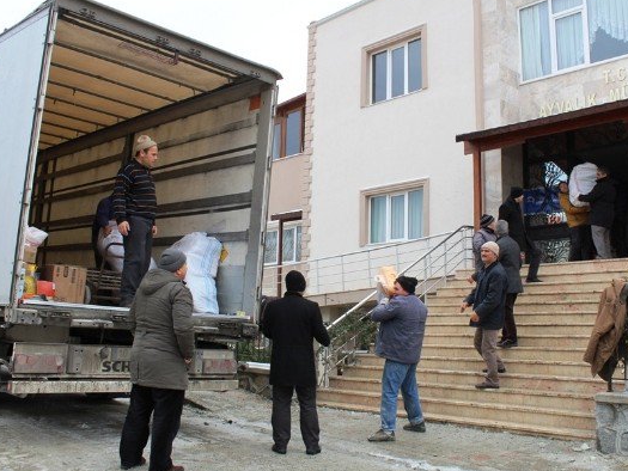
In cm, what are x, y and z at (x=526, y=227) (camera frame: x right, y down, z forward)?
(403, -15, 1310)

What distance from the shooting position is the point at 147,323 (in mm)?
5365

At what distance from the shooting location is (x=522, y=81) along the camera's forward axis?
13345 millimetres

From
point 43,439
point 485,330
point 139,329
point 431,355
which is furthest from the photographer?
point 431,355

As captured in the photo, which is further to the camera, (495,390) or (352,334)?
(352,334)

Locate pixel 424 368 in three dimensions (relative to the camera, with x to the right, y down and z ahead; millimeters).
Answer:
(1469, 1779, 9302)

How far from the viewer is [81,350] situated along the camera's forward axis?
617 centimetres

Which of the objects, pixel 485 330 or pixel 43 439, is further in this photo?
pixel 485 330

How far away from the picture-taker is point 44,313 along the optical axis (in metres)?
5.95

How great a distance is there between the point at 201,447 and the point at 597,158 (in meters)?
9.35

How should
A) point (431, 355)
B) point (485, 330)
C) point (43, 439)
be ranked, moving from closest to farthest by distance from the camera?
1. point (43, 439)
2. point (485, 330)
3. point (431, 355)

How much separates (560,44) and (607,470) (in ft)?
31.0

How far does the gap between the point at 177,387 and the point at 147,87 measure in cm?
454

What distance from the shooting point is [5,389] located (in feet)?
20.4

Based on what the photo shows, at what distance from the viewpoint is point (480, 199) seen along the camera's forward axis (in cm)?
1248

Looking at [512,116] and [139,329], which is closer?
[139,329]

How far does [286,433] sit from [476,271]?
4.50 metres

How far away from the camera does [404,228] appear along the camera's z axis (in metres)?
14.5

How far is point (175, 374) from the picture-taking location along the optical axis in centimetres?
526

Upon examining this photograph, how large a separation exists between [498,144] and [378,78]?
14.7 ft

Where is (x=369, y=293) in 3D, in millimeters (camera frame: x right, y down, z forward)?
(1068, 1123, 13538)

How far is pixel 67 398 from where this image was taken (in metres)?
9.10

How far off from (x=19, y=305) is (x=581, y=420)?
5340 mm
